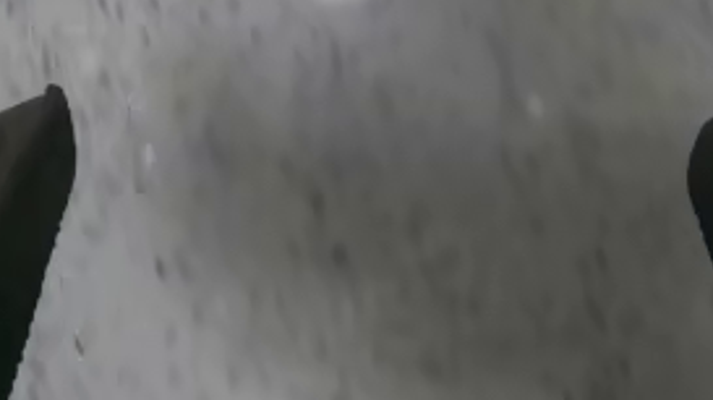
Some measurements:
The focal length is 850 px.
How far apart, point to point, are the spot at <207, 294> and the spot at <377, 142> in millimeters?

The distance is about 53 mm.

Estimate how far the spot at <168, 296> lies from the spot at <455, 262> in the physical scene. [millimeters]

That's roughly 67 mm.

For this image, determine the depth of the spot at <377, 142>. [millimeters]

It's roughly 202 mm from the lens.

